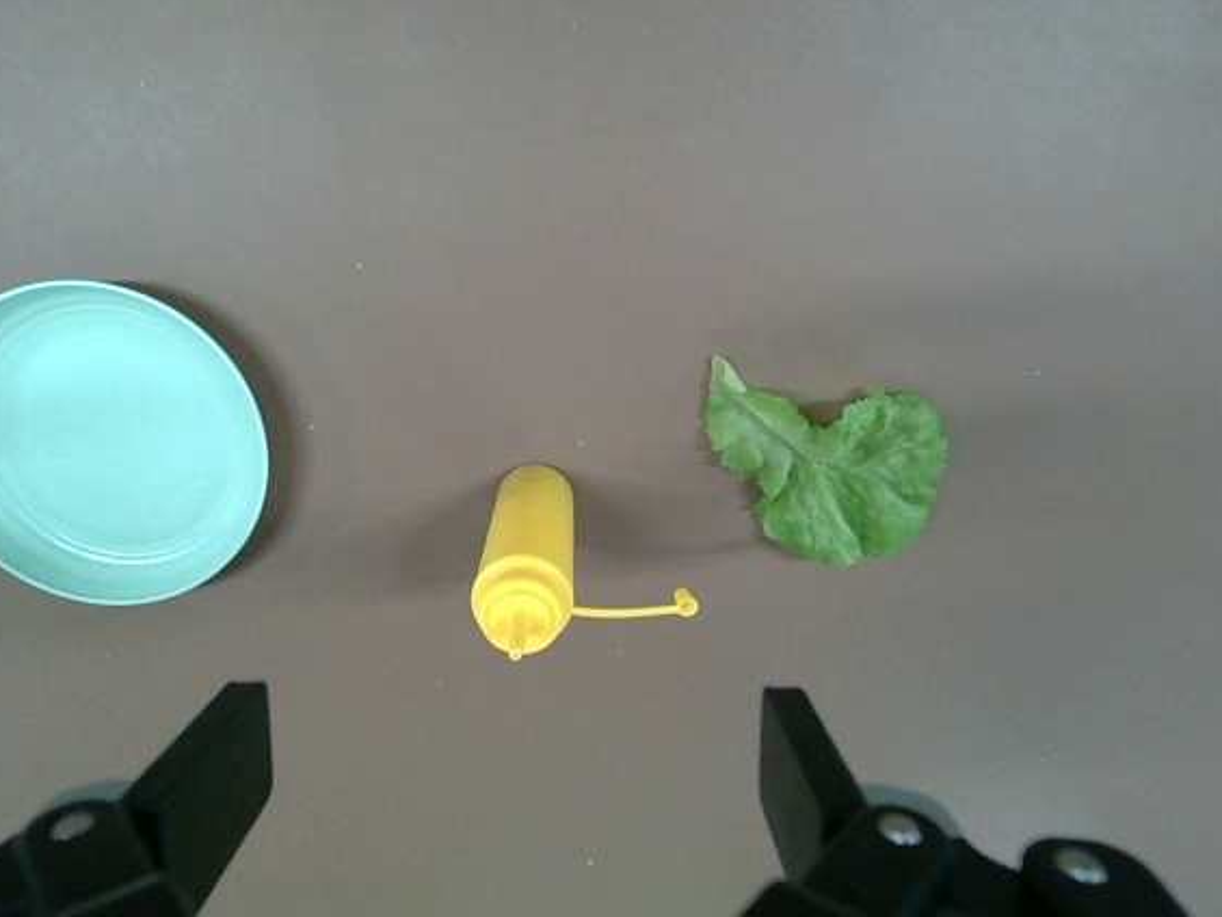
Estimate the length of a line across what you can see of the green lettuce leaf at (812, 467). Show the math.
Physical size ~ 14.1 cm
Edge pixels: (716, 450), (936, 489)
Size in pixels = sqrt((936 - 716)**2 + (489 - 450)**2) = 223 px
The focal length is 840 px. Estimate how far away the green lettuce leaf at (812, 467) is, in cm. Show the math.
Depth = focal length * physical size / size in pixels = 840 * 14.1 / 223 = 53.1 cm
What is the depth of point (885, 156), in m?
0.471
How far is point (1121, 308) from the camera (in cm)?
49.6
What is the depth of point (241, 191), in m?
0.470
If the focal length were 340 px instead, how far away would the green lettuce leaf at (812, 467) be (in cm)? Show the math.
Depth = focal length * physical size / size in pixels = 340 * 14.1 / 223 = 21.5 cm
